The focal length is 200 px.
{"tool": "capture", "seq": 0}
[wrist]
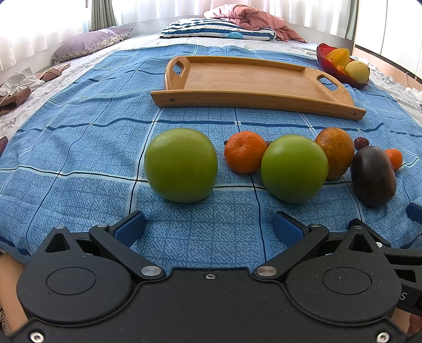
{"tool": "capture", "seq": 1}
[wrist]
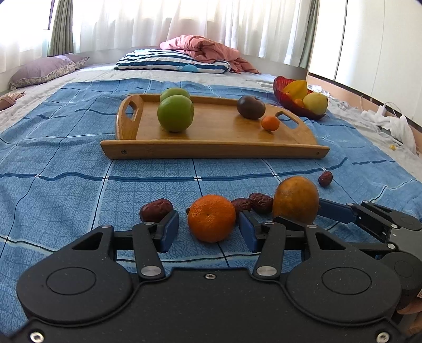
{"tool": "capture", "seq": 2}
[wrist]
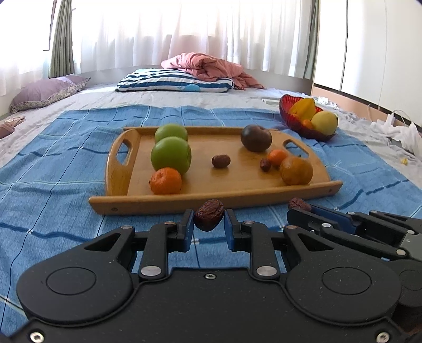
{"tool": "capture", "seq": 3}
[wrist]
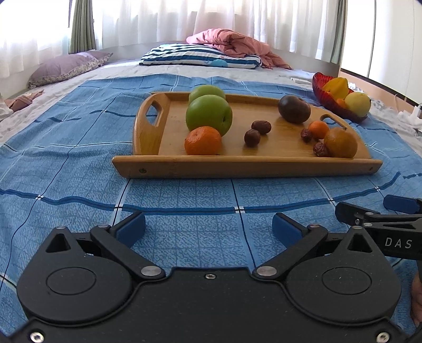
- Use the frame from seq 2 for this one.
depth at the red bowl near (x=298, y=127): 52.1 centimetres
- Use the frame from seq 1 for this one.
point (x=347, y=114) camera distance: 77.2 centimetres
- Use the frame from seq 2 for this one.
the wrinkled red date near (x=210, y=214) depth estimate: 14.5 centimetres
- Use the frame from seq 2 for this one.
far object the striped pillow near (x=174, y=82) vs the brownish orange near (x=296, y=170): The striped pillow
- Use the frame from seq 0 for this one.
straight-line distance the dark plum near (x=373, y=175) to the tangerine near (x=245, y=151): 12.4 centimetres
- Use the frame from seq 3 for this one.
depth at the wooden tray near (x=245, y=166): 19.5 centimetres
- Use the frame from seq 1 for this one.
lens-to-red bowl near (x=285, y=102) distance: 56.4 centimetres
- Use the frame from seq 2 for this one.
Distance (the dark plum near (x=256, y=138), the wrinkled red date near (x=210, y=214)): 25.5 centimetres
